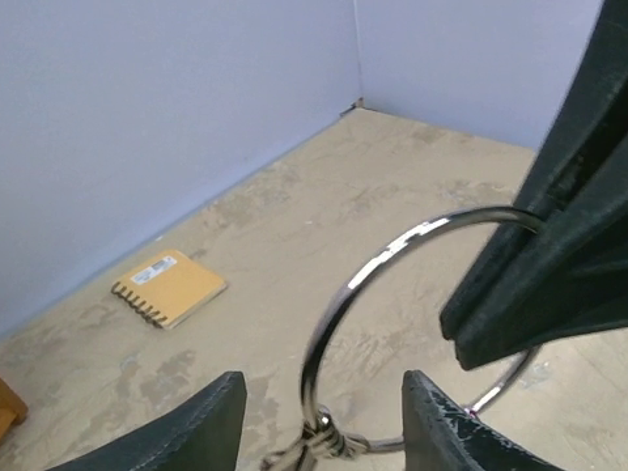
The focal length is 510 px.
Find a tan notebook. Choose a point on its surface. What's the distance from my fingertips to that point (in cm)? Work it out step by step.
Where the fingertips would meet: pixel (322, 383), depth ≈ 14.8 cm
Tan notebook: pixel (170, 285), depth ≈ 53.8 cm
Forward = object depth − fingertip depth = 53.8 − 14.8 = 39.0 cm
Right of the fingertips ≈ -18.3 cm
Down from the fingertips ≈ -3.7 cm
Total distance = √(forward² + right² + down²) = √(39.0² + (-18.3)² + (-3.7)²) = 43.2 cm
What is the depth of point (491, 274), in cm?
13.6
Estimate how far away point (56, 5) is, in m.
0.482
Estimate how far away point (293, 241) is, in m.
0.592
